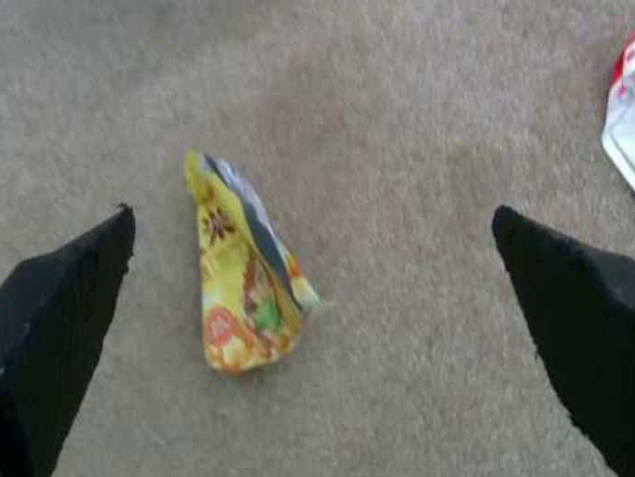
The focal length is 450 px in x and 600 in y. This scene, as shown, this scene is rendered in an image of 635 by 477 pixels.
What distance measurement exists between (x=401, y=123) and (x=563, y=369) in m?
0.224

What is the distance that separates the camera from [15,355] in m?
0.068

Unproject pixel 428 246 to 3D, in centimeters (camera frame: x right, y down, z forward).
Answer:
(6.8, 0.4, 28.0)

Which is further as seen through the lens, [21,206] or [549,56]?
[549,56]

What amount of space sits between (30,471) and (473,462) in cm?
22.0

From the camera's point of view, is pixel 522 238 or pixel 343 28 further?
pixel 343 28

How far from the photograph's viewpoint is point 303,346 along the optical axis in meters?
0.252

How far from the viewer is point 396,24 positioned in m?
0.342

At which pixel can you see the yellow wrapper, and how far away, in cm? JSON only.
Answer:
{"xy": [244, 269], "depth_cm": 24.6}

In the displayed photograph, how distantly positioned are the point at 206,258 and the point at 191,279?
1.8 centimetres

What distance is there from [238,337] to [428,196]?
0.465ft

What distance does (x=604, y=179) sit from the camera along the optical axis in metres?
0.312

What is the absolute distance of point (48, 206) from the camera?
0.846 ft

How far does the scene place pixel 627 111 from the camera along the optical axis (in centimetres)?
31.1

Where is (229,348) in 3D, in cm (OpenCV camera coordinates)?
(-4.8, 4.4, 23.2)

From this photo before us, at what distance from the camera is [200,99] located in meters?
0.298

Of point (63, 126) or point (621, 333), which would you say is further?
point (63, 126)

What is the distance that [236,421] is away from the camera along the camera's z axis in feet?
0.766
